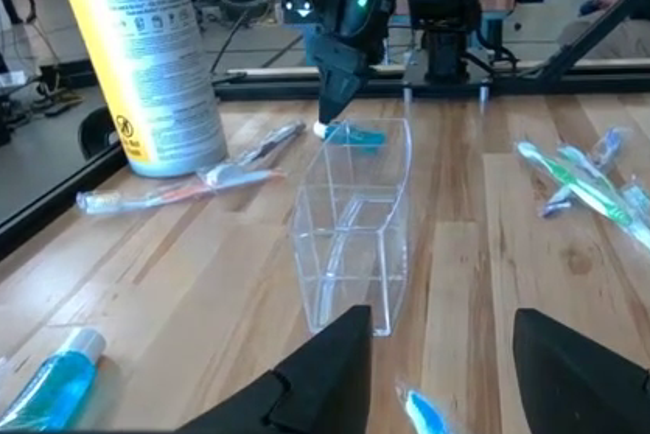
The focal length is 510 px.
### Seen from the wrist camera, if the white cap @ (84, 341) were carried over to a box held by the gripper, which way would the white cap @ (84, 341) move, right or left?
Right.

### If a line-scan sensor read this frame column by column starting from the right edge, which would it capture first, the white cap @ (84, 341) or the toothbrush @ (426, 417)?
The toothbrush.

